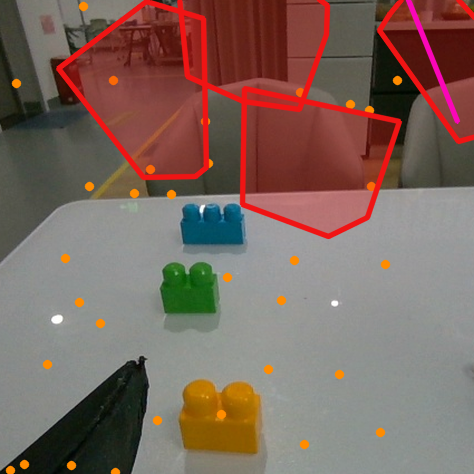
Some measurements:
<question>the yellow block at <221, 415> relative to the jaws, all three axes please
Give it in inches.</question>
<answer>Shift 2.0 in left, 8.6 in down and 6.7 in forward.</answer>
